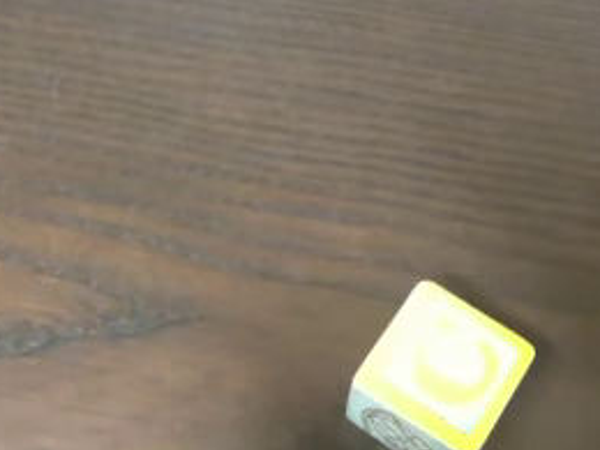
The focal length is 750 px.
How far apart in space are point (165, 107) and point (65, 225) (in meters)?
0.046

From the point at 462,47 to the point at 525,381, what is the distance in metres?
0.109

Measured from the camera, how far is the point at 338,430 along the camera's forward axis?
180mm

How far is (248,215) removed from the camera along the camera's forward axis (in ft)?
0.681

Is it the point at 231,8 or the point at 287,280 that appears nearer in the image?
the point at 287,280

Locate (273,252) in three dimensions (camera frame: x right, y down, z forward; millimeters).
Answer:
(-7, 8, 202)

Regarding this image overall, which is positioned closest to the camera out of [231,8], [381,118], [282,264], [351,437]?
[351,437]

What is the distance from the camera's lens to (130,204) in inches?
8.23

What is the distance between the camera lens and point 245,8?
244 millimetres

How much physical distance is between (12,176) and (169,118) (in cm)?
4.6

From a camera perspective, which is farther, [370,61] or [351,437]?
[370,61]

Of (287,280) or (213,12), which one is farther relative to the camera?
(213,12)

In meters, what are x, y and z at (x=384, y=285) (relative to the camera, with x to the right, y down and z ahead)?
(0.023, 0.016, 0.198)

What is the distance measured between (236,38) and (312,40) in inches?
0.93

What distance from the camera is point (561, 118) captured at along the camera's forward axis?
0.224 meters

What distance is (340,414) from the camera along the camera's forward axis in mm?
182

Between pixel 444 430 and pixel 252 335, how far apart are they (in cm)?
6.0

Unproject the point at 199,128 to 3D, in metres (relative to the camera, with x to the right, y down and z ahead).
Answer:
(-0.029, -0.028, 0.221)

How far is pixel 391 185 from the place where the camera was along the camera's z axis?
0.213 metres

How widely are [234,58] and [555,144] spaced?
0.100 meters

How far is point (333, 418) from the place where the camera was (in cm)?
18.1

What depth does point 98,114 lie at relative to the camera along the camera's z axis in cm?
22.3

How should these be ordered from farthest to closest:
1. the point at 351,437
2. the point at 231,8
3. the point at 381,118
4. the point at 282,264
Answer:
the point at 231,8
the point at 381,118
the point at 282,264
the point at 351,437
